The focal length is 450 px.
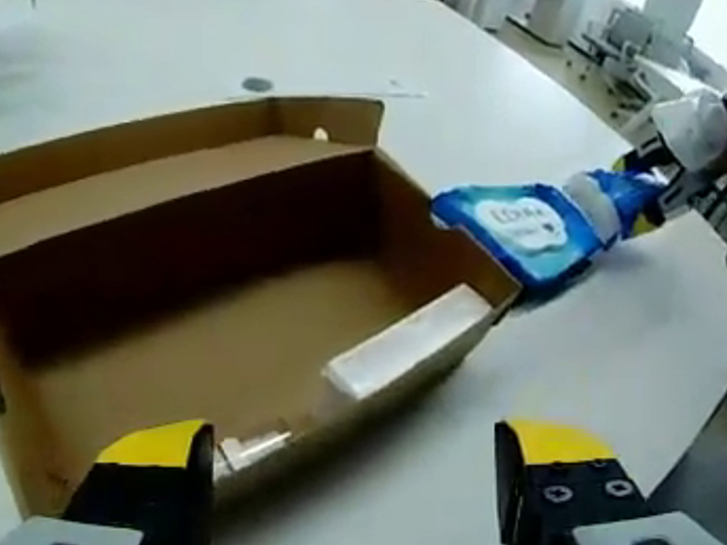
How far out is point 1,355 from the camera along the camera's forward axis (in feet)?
0.57

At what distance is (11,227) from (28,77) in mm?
381

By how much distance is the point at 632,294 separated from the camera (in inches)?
17.47

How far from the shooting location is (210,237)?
28.4 centimetres

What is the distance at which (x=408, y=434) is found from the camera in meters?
0.28

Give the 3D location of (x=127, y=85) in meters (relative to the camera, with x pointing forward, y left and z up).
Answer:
(0.464, 0.294, 0.226)

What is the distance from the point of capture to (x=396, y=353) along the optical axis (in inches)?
9.66

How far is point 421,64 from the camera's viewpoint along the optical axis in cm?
70.9

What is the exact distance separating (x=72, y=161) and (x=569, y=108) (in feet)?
2.77

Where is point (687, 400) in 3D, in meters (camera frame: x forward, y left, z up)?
(0.359, -0.333, -0.140)

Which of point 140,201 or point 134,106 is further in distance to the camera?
point 134,106

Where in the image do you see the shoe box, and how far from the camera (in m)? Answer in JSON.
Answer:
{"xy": [206, 288], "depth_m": 0.314}

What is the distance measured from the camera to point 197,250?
28.4 cm

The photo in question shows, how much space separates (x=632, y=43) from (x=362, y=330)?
15.166 feet

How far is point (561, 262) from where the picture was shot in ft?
1.28

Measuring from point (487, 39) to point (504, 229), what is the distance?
793mm

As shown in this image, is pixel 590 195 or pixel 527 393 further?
pixel 590 195

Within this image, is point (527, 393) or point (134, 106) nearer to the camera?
point (527, 393)

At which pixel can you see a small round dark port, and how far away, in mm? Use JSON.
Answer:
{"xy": [256, 85], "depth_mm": 527}
